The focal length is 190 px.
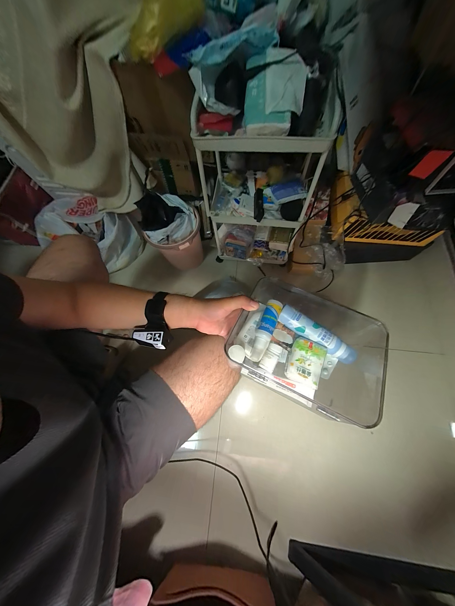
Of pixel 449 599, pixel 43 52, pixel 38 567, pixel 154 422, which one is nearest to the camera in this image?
pixel 38 567

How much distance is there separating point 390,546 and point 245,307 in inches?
32.91

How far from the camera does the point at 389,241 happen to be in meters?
0.73

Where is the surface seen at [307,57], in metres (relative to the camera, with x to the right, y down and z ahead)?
(0.160, -0.494, 0.391)

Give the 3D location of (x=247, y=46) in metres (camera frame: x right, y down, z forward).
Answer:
(0.039, -0.492, 0.374)

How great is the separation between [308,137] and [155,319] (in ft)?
1.53

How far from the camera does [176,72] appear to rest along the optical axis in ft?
1.34

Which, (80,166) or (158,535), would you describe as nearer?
(158,535)

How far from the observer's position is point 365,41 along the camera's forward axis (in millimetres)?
449

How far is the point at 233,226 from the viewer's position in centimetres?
75.2

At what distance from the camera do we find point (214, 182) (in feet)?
2.74

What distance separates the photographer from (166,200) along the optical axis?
0.70 metres

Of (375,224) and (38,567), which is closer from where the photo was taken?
(38,567)

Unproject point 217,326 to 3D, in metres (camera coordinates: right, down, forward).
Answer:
(-0.020, 0.045, 0.376)

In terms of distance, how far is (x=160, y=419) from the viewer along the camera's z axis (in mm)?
386

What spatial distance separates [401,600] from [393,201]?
3.401 ft

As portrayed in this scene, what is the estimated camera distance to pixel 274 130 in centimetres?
38.4

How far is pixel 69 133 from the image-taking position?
1.960 feet

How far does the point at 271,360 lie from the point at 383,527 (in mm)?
698

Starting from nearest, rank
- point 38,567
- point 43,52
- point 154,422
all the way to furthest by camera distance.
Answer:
point 38,567
point 154,422
point 43,52

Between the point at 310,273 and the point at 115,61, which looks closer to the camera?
the point at 115,61

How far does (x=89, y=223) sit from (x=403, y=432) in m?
1.40

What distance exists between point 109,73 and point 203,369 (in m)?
0.72
